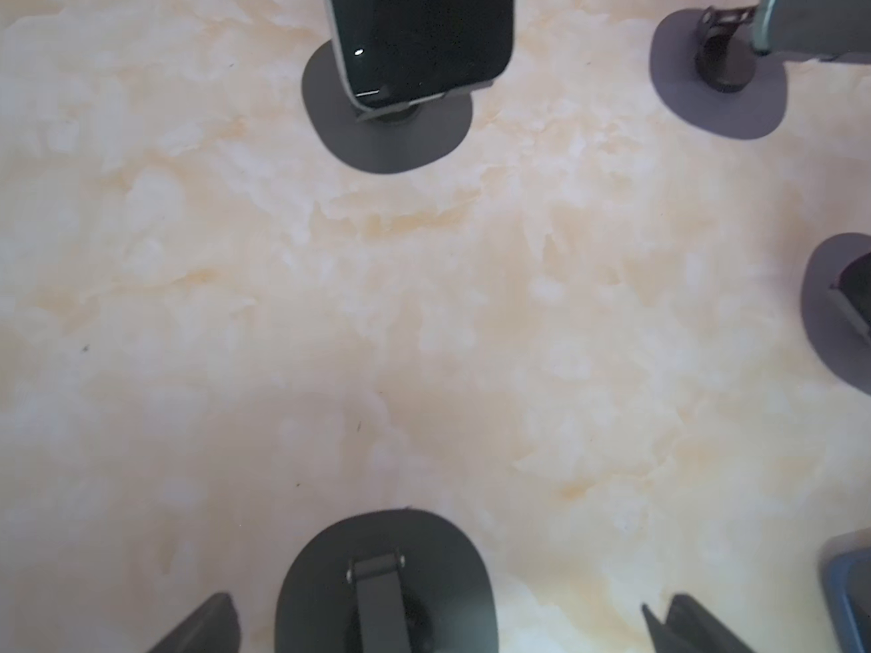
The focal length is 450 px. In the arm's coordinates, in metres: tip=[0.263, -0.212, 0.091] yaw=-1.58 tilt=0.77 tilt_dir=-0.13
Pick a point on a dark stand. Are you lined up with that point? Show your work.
Dark stand: at (384, 630)
Where the gripper would land if lowered straight down: (416, 572)
Gap right in the image ≈ -0.013 m
Gap up in the image ≈ -0.014 m
Image right, in the arm's axes = (cos(yaw), sin(yaw)) = (cos(-1.58), sin(-1.58)) = (-0.009, -1.000)
Image up, in the arm's axes = (-sin(yaw), cos(yaw)) = (1.000, -0.009)
Move = gap right × image right + gap up × image up = -0.013 × (-0.009, -1.000) + (-0.014) × (1.000, -0.009) = (-0.014, 0.013) m
Target = tip + move = (0.263, -0.212) + (-0.014, 0.013) = (0.249, -0.199) m
Distance to move = √((-0.014)² + 0.013²) = 0.019 m
Lined up (within 0.02 m)? 0.019 < 0.02, so yes
